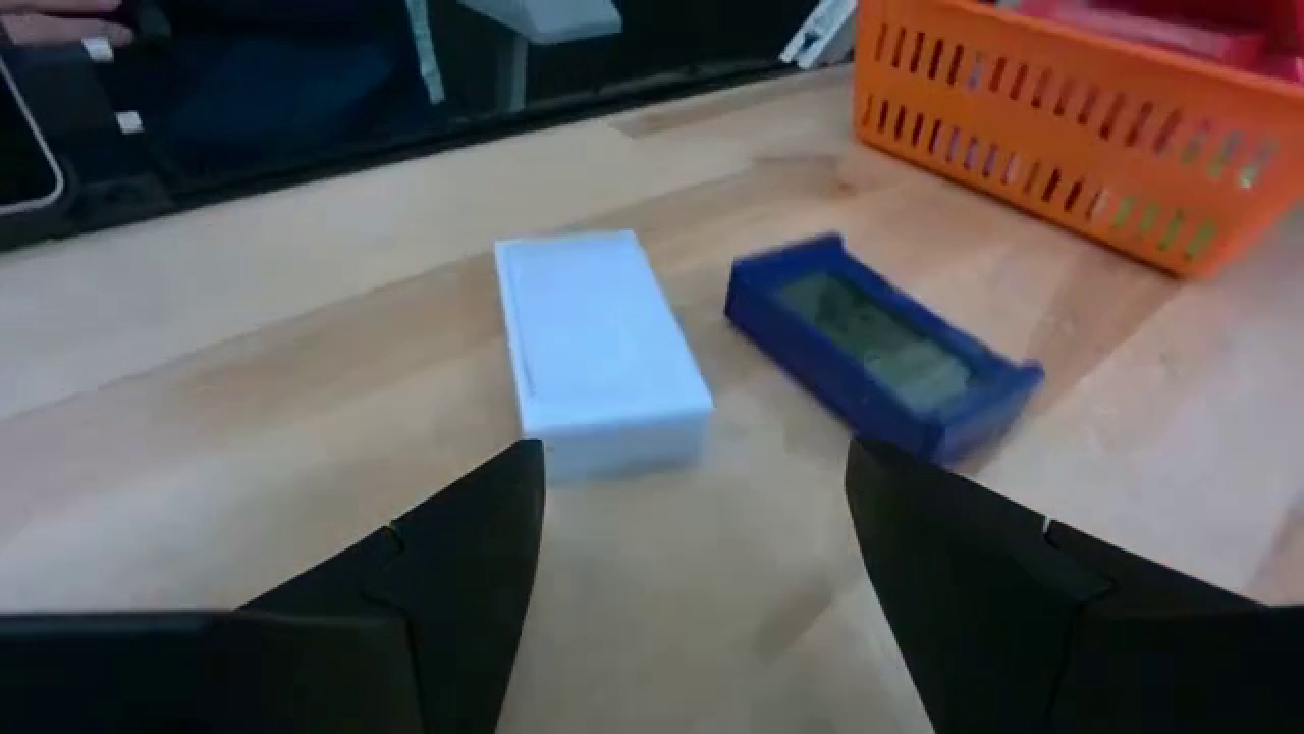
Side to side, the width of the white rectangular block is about three centimetres.
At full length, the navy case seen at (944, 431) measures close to seven centimetres.
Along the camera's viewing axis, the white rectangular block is twelve centimetres out.
